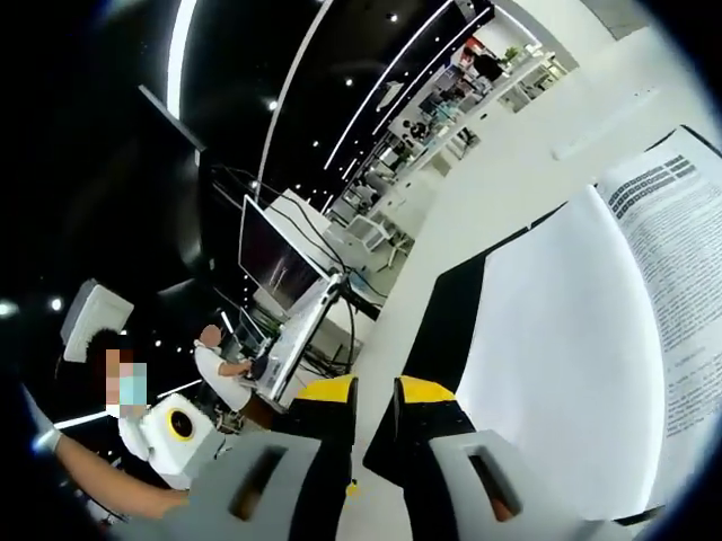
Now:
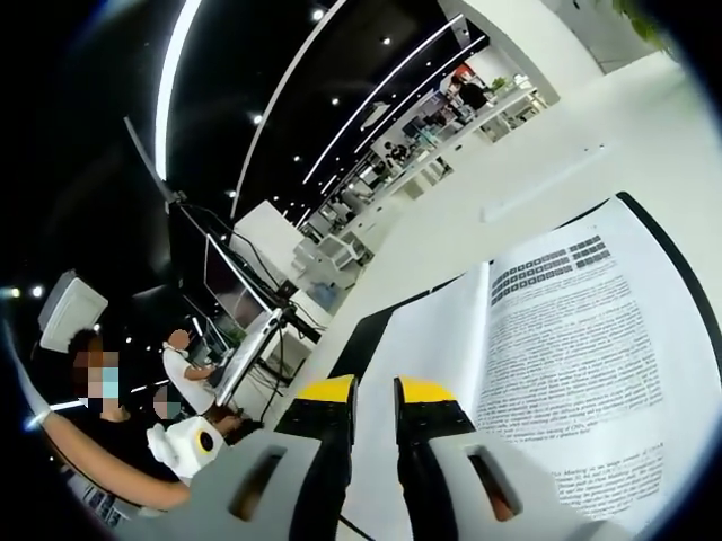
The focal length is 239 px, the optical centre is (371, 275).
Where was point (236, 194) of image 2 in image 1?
[257, 185]
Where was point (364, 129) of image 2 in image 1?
[380, 109]
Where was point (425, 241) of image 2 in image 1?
[494, 189]
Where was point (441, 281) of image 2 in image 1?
[538, 216]
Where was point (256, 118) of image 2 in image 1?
[271, 104]
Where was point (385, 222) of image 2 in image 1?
[416, 199]
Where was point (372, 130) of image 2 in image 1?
[388, 110]
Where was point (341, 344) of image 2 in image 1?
[420, 307]
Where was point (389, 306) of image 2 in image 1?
[476, 253]
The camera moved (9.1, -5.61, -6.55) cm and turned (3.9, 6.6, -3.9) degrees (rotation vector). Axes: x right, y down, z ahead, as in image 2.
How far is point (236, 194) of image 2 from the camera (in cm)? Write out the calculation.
Match in image 1: (257, 185)
Lens distortion: too large to triangulate
Depth by eye ≈ 363.1 cm
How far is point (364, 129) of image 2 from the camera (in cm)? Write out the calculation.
Match in image 1: (380, 109)
Lens distortion: too large to triangulate
Depth by eye ≈ 553.9 cm
